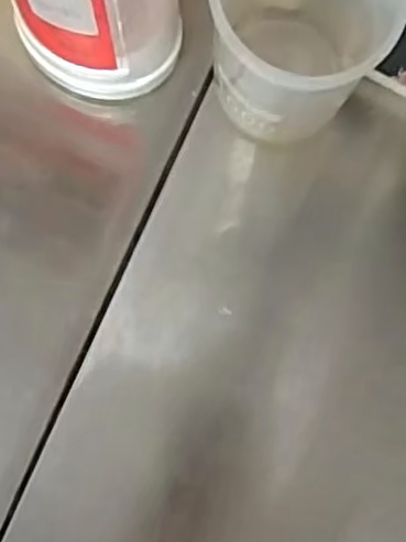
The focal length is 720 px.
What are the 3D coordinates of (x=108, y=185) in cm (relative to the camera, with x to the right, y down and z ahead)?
(-6.2, -5.5, 48.9)

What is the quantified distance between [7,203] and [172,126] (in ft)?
0.392

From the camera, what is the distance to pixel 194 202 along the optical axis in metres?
0.492

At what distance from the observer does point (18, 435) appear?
45.6cm

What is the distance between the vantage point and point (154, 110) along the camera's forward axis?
50.0cm

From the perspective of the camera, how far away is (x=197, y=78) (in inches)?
19.68

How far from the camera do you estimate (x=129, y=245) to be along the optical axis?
1.576 ft

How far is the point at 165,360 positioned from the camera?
48.0 cm

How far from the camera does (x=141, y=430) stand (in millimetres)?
472

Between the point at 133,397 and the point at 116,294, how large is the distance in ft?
0.226

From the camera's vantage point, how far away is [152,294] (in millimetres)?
480

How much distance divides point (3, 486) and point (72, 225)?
17.3 centimetres

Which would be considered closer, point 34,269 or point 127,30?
point 127,30

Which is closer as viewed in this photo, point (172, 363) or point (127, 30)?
point (127, 30)

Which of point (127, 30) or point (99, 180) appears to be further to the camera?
point (99, 180)

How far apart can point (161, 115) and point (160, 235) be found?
8.0cm

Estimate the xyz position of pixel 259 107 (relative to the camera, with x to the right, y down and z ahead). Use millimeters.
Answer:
(33, -96, 444)

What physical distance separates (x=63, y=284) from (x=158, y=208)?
8.0cm

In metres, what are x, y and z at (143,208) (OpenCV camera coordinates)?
(-0.039, -0.040, 0.484)

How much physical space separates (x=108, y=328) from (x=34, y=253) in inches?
2.66

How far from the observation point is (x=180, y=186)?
49.0 cm
